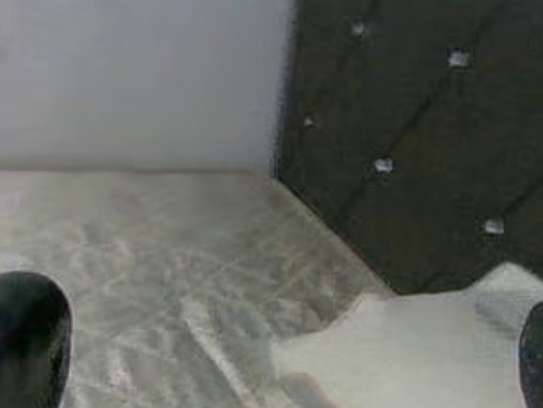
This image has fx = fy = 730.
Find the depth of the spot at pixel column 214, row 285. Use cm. The camera is 102.7 centimetres from the spot at pixel column 214, row 285.
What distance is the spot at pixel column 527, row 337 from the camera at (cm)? Maybe 10.1 centimetres.
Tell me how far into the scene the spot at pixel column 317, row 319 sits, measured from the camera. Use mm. Looks like 980 millimetres.
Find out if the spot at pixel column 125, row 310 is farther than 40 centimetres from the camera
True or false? True.
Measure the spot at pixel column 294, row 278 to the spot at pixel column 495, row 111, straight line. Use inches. 14.7 inches
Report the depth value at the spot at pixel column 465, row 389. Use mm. The camera is 582 millimetres from the spot at pixel column 465, row 389.
